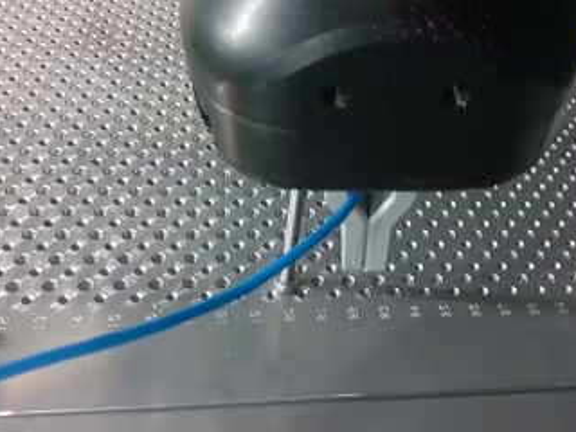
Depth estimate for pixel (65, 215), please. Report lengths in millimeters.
374 mm
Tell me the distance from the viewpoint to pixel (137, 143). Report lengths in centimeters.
42.6 cm
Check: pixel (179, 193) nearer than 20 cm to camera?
no
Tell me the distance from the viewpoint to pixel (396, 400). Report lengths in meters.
0.296 m
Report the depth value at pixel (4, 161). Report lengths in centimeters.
40.5 cm
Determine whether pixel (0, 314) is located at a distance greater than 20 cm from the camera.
yes
